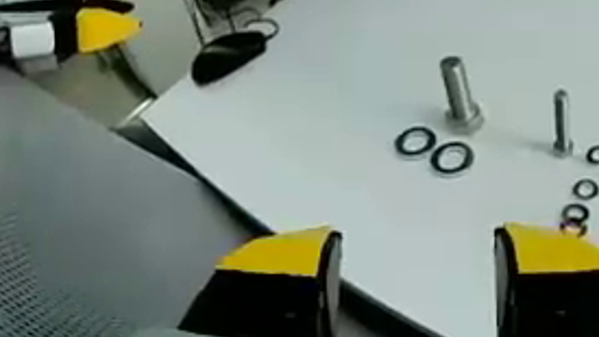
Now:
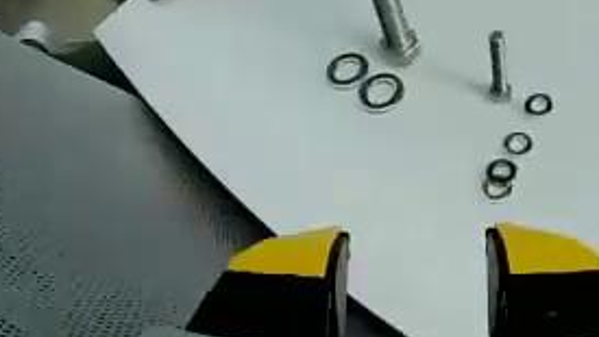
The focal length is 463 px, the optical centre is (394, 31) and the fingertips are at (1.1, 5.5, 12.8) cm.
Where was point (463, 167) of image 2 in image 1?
[536, 216]
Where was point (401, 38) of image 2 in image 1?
[466, 109]
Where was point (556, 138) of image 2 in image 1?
out of view
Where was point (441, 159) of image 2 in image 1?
[513, 213]
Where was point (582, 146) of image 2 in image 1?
out of view
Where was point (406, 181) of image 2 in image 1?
[485, 234]
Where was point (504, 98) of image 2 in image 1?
[567, 153]
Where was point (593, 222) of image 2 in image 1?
out of view
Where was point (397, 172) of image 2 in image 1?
[476, 227]
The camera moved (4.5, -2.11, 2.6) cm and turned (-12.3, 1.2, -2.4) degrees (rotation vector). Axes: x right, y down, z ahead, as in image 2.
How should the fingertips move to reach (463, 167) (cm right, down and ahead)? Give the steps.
In image 1: (536, 216)
Lens distortion: too large to triangulate
Estimated depth ≈ 28.6 cm
Right of the camera ≈ 4.4 cm
Down from the camera ≈ 8.7 cm
Offset = (right, down, depth) − fingertips = (4.4, 8.7, 28.6) − (1.1, 5.5, 12.8) = (3.3, 3.2, 15.8) cm
Would closing now pinch that exact spot? no
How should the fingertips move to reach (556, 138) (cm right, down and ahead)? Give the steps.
In image 1: out of view, so can't triangulate
Estimated depth ≈ 28.5 cm
Right of the camera ≈ 10.7 cm
Down from the camera ≈ 7.0 cm
Offset = (right, down, depth) − fingertips = (10.7, 7.0, 28.5) − (1.1, 5.5, 12.8) = (9.6, 1.5, 15.7) cm
Would closing now pinch that exact spot? no
